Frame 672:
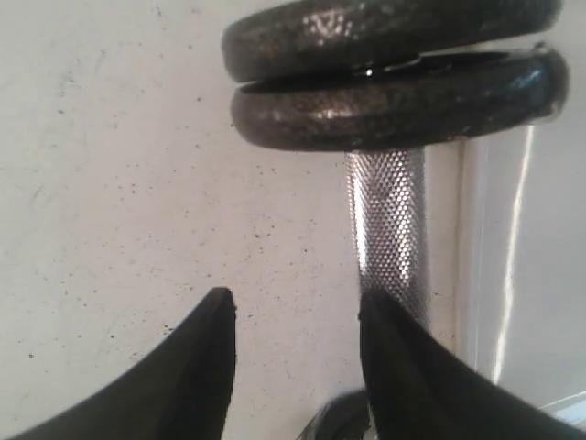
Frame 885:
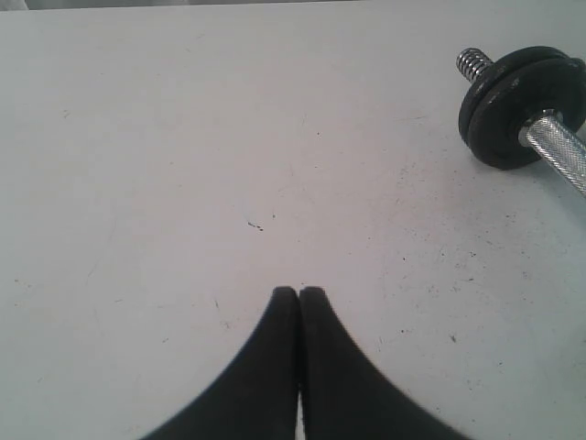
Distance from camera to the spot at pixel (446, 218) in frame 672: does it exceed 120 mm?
Yes
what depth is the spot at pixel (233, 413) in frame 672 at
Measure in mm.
Around 199 mm
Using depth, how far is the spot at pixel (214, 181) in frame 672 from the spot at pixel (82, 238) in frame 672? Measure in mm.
Around 52 mm
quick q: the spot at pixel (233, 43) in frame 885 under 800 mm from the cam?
Yes
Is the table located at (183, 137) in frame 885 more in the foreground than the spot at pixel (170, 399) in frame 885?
No
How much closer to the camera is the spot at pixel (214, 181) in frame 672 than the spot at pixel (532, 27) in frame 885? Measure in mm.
392 mm
